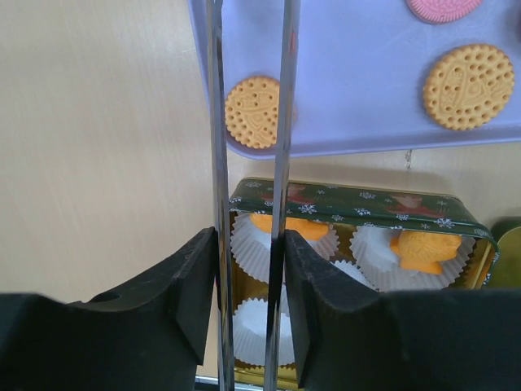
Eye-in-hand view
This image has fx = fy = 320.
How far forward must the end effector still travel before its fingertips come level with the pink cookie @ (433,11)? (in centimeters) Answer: The approach-axis offset between the TCP and the pink cookie @ (433,11) is 11.0 cm.
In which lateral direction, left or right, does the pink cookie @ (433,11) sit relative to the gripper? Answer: To reach the pink cookie @ (433,11), the hand has to go right.
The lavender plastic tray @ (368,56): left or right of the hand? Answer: From the hand's current position, the lavender plastic tray @ (368,56) is to the right.
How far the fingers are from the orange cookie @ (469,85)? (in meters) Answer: The Euclidean distance from the gripper fingertips to the orange cookie @ (469,85) is 0.155 m.
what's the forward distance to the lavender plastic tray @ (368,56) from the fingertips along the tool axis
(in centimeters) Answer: Depth-wise, along the approach, the lavender plastic tray @ (368,56) lies in front of the fingers by 11.0 cm.
